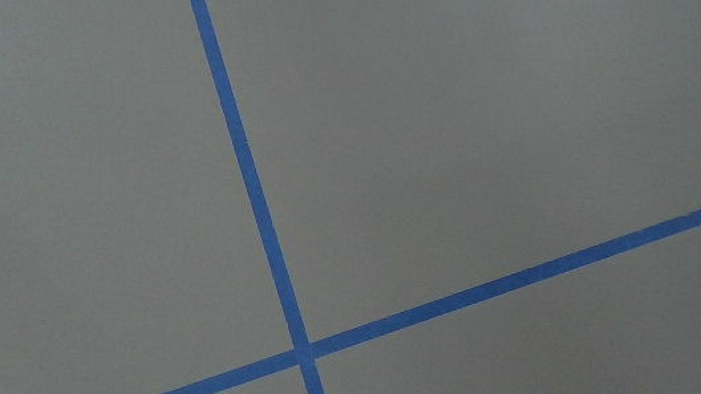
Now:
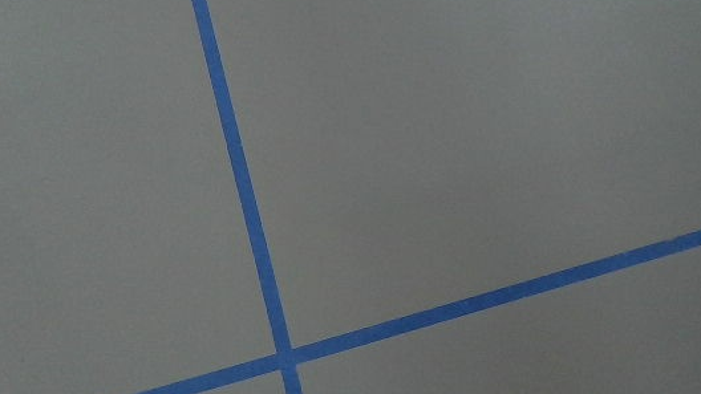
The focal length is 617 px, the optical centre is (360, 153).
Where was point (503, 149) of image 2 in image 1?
[511, 133]
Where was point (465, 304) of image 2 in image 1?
[480, 290]
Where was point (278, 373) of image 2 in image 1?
[297, 368]
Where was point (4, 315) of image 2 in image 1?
[21, 323]
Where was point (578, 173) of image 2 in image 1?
[587, 153]
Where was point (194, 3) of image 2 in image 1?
[193, 2]
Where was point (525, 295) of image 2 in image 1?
[540, 278]
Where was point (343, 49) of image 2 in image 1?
[345, 41]
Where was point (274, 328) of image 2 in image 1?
[290, 323]
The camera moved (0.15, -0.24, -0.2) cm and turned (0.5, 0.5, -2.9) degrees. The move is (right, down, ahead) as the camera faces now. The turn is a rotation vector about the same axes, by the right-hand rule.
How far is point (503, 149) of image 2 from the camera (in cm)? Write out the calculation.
In image 1: (511, 133)
Lens distortion: small
Corrected for the turn = (511, 133) rotated by (-0.5, -0.5, 2.9) degrees = (506, 146)
Shift in x = 506 − 503 = 3 px, too small to triangulate
Estimated depth ≈ 42.5 cm
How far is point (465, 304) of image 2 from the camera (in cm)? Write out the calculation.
In image 1: (480, 290)
Lens distortion: small
Corrected for the turn = (480, 290) rotated by (-0.5, -0.5, 2.9) degrees = (467, 301)
Shift in y = 301 − 304 = -3 px, too small to triangulate
Estimated depth ≈ 40.6 cm
